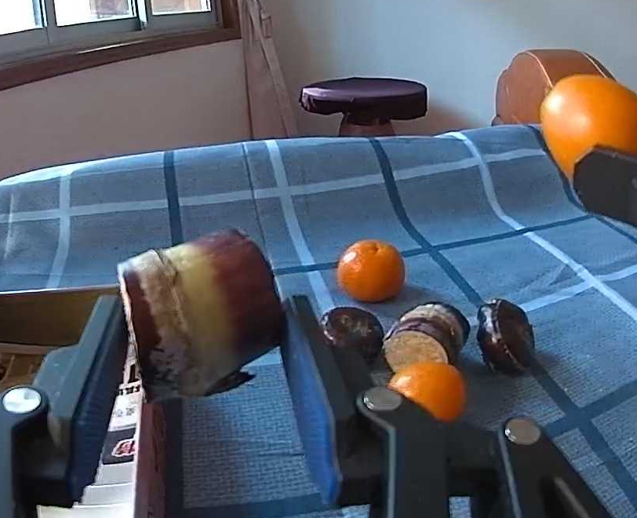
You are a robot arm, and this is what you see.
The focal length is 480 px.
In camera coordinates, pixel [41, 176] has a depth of 42 centimetres.
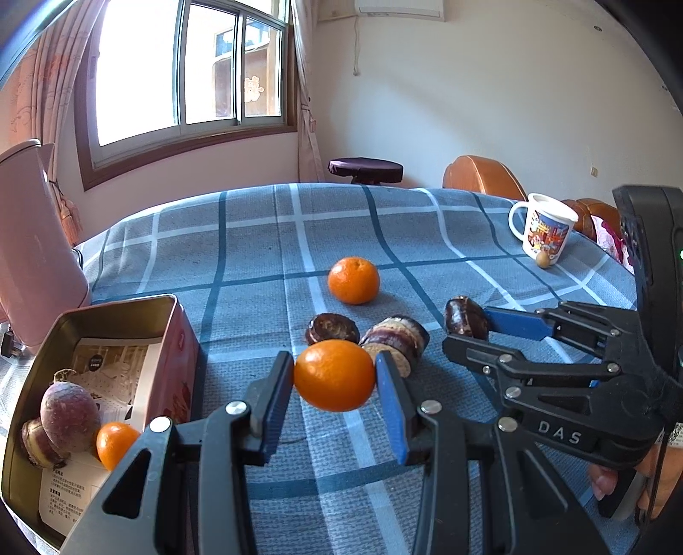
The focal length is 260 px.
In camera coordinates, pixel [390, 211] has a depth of 36 centimetres.
